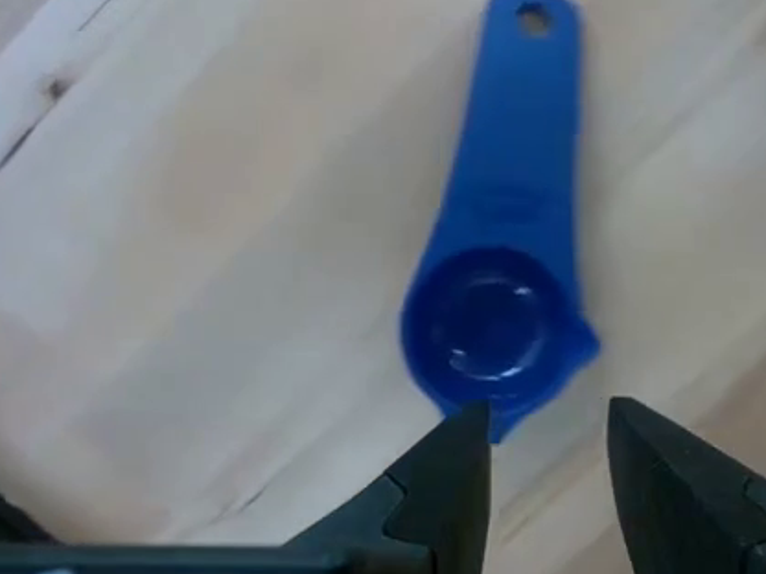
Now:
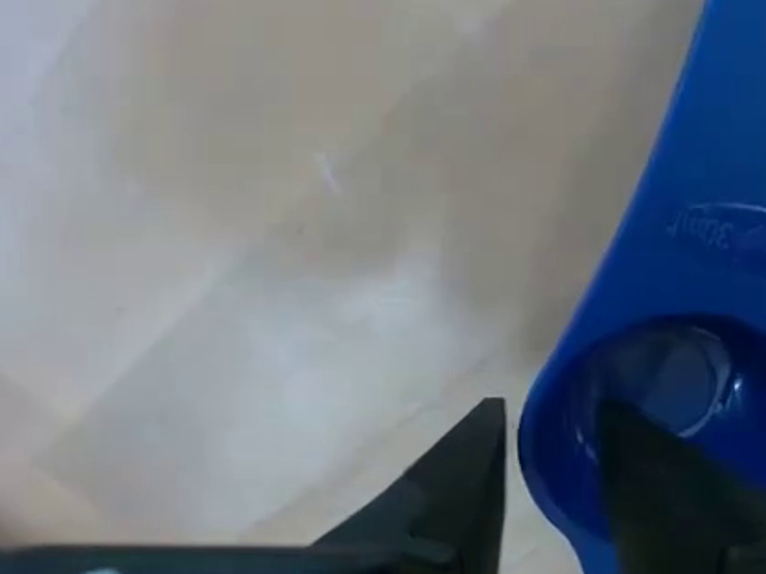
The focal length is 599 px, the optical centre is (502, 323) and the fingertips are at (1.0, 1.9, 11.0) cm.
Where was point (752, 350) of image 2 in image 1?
[527, 272]
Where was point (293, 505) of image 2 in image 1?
[255, 445]
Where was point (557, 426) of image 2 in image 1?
[425, 333]
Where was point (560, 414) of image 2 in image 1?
[427, 326]
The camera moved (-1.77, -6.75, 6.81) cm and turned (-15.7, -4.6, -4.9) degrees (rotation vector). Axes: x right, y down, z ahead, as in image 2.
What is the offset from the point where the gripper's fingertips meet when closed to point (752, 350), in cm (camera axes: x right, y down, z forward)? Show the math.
Match in image 1: (527, 272)
Lens distortion: small
With the camera's turn undone = (527, 272) rotated by (15.7, 4.6, 4.9) degrees = (591, 102)
Parallax in y = 102 − 350 = -248 px
Pixels from centre = 102 − 323 = -221 px
Depth = (focal length × move down − pixels from centre × move ahead) / parallax = (599 × (-6.75) − (-221) × 6.81) / (-248) = (-4043.25 − (-1505.01)) / (-248) = -2538.24 / (-248) = 10.2 cm
Right of the camera = (x − centre x) × depth / focal length = (752 − 502) × 10.2 / 599 = 4.3 cm
Down from the camera = (y − centre y) × depth / focal length = (350 − 323) × 10.2 / 599 = 0.5 cm
Offset = (right, down, depth) − fingertips = (4.3, 0.5, 10.2) − (1.0, 1.9, 11.0) = (3.3, -1.4, -0.8) cm
Would closing now pinch that exact spot? maybe
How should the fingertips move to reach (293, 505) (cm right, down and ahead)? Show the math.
Match in image 1: (255, 445)
Lens distortion: small
With the camera's turn undone = (255, 445) rotated by (15.7, 4.6, 4.9) degrees = (310, 260)
Parallax in y = 260 − 505 = -245 px
Pixels from centre = 260 − 323 = -63 px
Depth = (focal length × move down − pixels from centre × move ahead) / parallax = (599 × (-6.75) − (-63) × 6.81) / (-245) = (-4043.25 − (-429.03)) / (-245) = -3614.22 / (-245) = 14.8 cm
Right of the camera = (x − centre x) × depth / focal length = (293 − 502) × 14.8 / 599 = -5.2 cm
Down from the camera = (y − centre y) × depth / focal length = (505 − 323) × 14.8 / 599 = 4.5 cm
Offset = (right, down, depth) − fingertips = (-5.2, 4.5, 14.8) − (1.0, 1.9, 11.0) = (-6.2, 2.6, 3.8) cm
Would closing now pinch that exact spot? no
